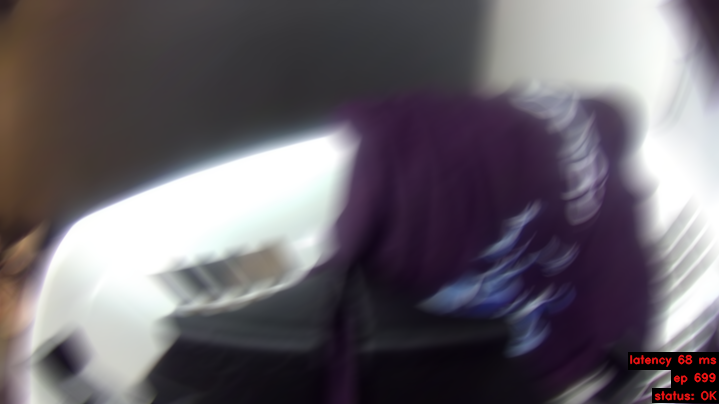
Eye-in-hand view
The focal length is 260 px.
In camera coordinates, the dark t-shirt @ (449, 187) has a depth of 9 centimetres.
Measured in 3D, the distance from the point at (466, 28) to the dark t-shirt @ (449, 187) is 73 centimetres.
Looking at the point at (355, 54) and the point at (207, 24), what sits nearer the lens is the point at (207, 24).
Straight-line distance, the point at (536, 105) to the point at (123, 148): 89 centimetres.
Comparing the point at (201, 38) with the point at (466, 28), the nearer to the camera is the point at (201, 38).
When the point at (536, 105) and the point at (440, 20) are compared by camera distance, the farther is the point at (440, 20).
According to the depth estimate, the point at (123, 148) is 55 centimetres from the camera.
